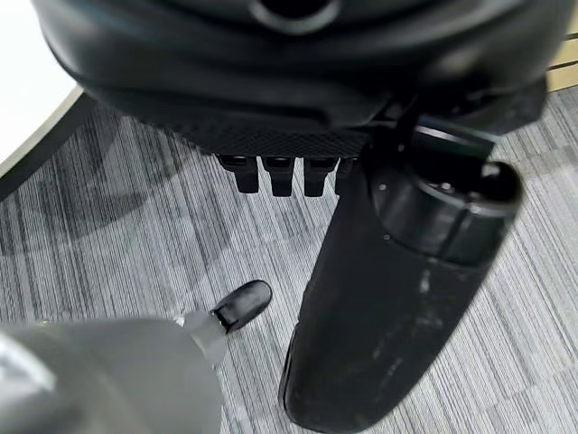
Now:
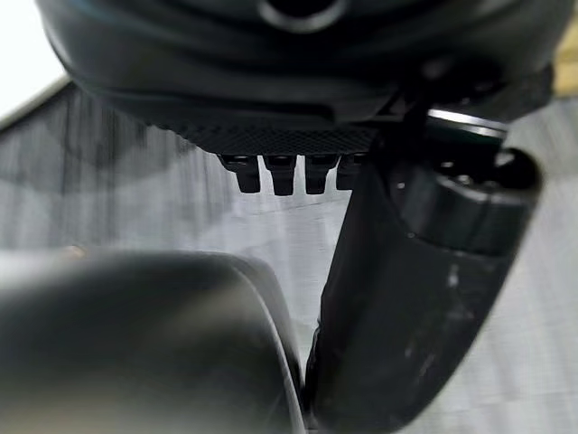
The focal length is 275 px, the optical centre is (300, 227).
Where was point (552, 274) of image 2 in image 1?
[541, 270]
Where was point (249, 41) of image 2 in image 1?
on the gripper
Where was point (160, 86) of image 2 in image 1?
on the gripper
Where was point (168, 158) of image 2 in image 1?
[138, 191]
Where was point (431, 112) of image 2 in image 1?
moved
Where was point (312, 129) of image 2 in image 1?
on the gripper
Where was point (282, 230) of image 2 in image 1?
[288, 260]
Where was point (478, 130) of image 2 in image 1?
moved
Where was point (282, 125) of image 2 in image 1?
on the gripper
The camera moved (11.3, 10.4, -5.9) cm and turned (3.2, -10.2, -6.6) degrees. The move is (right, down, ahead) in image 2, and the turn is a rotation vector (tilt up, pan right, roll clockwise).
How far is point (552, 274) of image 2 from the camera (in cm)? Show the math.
Same point in image 1: (541, 270)
Lens distortion: small
Without the rotation = (541, 270) rotated by (-3.2, 10.2, 6.6) degrees = (640, 333)
Shift in x = 640 - 552 = 88 px
Pixels from centre = 640 - 300 = 340 px
Depth = (focal length · move right - pixels from centre · move ahead) / shift = (275 · 11.3 - 340 · (-5.9)) / 88 = (3107.5 - (-2006)) / 88 = 5113.5 / 88 = 58.1 cm
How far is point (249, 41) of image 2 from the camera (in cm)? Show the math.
Same point in image 1: it moves with the camera, so can't triangulate
Depth ≈ 4.3 cm
